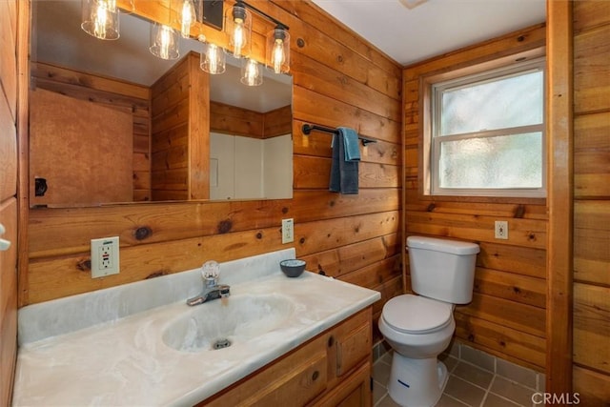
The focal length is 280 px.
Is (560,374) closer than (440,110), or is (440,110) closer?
(560,374)

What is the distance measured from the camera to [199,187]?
1.10 meters

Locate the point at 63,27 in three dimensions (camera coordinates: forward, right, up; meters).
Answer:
(0.83, -0.72, 0.53)

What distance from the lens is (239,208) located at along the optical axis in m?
1.23

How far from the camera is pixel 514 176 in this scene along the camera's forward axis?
74.3 inches

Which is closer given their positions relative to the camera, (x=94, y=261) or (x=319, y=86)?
(x=94, y=261)

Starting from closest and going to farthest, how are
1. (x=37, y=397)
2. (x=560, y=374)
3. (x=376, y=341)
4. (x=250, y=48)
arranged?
(x=37, y=397) → (x=560, y=374) → (x=250, y=48) → (x=376, y=341)

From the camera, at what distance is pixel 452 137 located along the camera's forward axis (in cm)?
214

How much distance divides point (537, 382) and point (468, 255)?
0.86 meters

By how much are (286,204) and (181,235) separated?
54 cm

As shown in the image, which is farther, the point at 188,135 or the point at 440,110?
the point at 440,110

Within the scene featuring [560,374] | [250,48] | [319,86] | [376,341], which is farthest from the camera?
[376,341]

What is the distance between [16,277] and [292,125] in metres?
1.15

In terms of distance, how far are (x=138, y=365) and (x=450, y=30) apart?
7.53 ft

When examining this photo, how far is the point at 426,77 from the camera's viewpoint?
7.07ft

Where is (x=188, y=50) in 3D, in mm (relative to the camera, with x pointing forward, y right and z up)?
(1068, -451, 590)

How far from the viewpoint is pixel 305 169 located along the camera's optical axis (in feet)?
4.93

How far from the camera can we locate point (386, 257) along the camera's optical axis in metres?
2.13

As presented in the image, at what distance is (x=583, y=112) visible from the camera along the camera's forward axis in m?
0.72

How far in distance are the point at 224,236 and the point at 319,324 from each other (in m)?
0.56

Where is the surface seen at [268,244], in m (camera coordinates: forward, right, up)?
(1.33, -0.18, -0.20)

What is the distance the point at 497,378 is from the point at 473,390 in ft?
0.80

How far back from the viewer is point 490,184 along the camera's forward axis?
1987 mm
